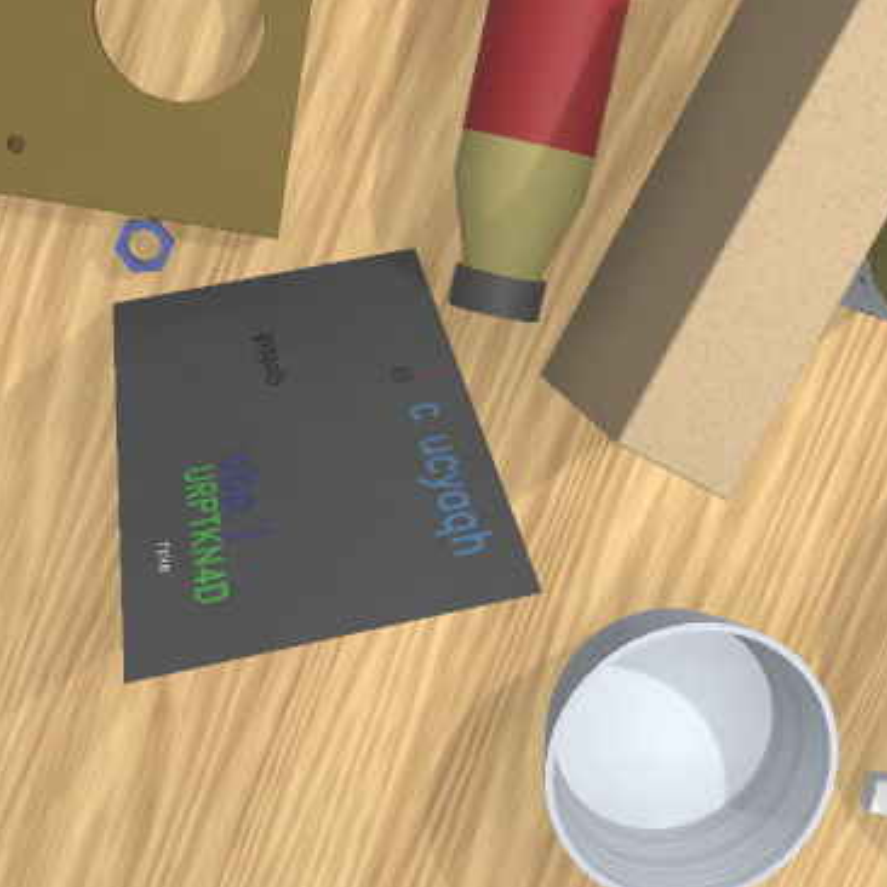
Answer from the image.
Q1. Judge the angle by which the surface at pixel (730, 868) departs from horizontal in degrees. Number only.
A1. 80

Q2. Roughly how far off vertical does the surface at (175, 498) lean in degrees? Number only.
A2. 22

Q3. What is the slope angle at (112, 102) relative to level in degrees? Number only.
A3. 0

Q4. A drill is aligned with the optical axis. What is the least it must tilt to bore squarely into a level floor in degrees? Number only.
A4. 14

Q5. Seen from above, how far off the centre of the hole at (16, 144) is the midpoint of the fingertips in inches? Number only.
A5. 4

